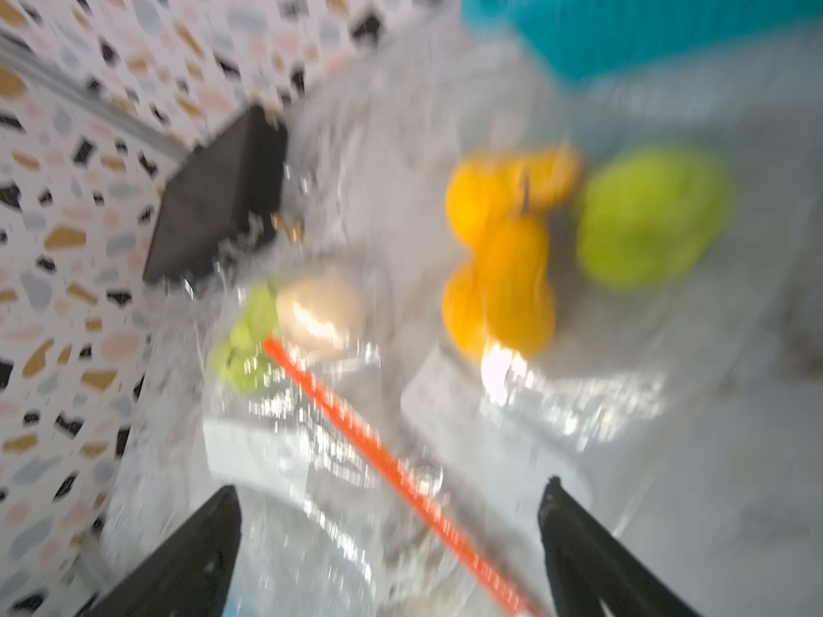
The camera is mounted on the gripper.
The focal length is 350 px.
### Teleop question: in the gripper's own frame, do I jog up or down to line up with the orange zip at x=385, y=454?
down

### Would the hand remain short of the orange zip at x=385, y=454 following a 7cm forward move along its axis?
yep

